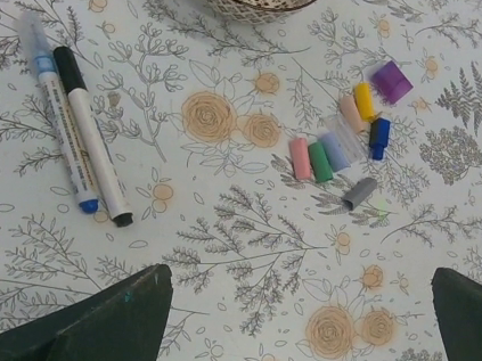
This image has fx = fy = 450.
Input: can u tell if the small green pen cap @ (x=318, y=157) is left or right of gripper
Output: right
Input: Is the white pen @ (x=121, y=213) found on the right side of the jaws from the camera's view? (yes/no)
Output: no
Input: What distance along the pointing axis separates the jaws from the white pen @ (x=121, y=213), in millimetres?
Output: about 101 mm
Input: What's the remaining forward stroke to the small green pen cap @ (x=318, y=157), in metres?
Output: about 0.176 m
